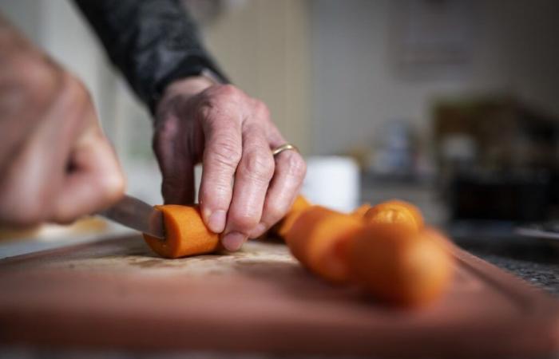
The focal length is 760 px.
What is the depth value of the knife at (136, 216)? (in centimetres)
The knife at (136, 216) sits about 53.5cm away.

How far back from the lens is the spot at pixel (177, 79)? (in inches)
Roughly 28.7in from the viewpoint.

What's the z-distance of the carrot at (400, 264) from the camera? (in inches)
15.5in, roughly.

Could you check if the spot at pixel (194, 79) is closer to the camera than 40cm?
no

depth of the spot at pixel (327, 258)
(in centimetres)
About 45.7cm.

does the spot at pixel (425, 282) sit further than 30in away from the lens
no

